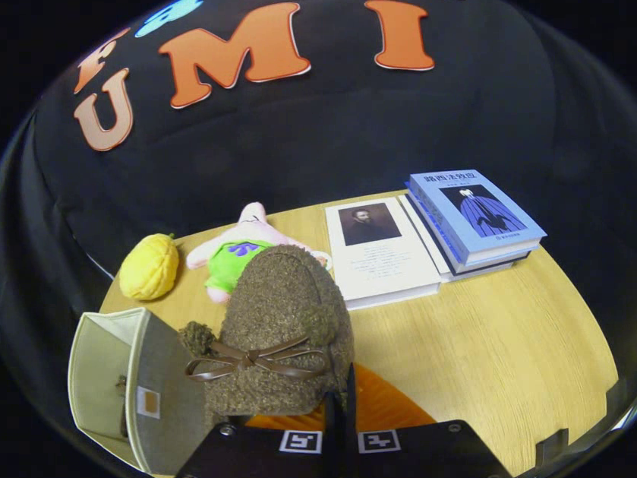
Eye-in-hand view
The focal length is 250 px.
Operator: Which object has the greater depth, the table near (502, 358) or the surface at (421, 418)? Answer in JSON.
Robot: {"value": "table near (502, 358)"}
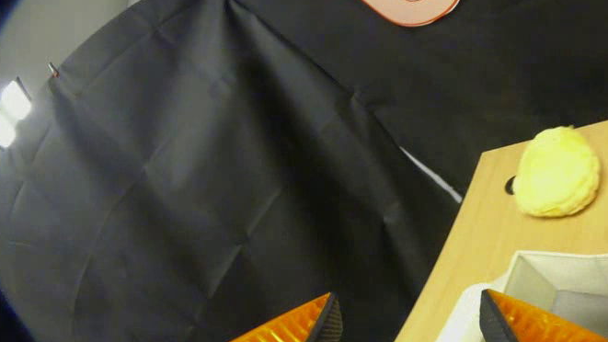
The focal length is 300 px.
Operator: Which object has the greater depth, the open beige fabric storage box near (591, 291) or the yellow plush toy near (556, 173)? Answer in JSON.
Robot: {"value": "yellow plush toy"}
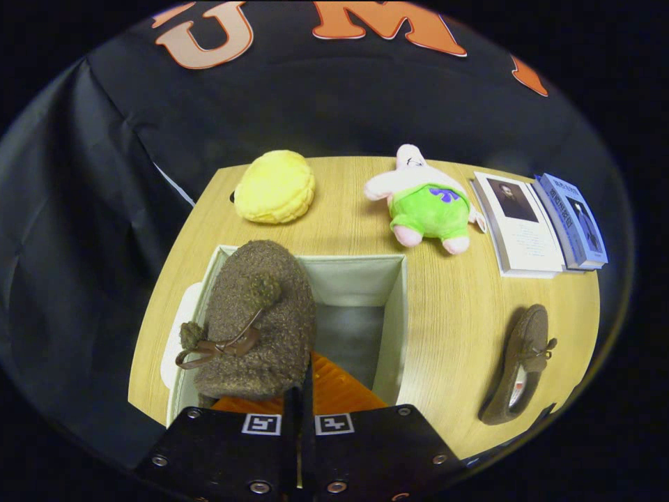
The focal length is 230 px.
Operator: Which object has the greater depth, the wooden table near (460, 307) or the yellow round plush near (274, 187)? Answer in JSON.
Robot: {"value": "yellow round plush"}
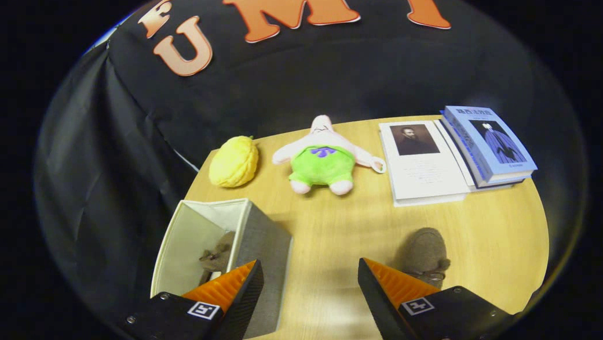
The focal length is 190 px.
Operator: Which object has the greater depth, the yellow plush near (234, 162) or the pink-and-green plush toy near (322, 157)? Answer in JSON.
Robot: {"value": "yellow plush"}
